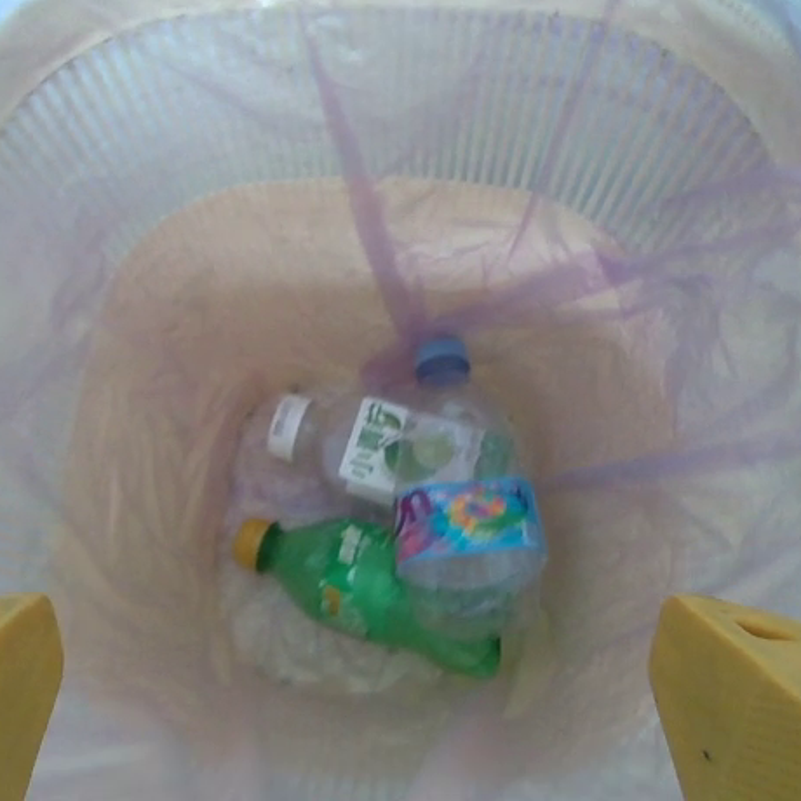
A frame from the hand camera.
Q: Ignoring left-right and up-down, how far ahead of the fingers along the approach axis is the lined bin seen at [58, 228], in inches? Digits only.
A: 6.5
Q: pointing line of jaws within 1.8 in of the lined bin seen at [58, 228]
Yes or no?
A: no
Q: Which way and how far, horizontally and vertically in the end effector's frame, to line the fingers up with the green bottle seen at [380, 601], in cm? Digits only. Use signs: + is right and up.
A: [1.3, -19.4]
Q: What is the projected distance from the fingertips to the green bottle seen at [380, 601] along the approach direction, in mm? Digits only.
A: 201
